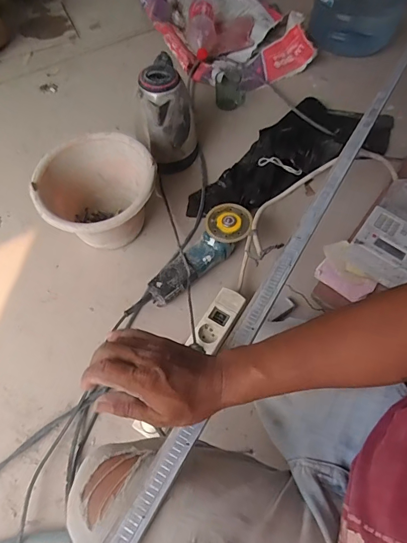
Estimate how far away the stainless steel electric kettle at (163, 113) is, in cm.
97.2
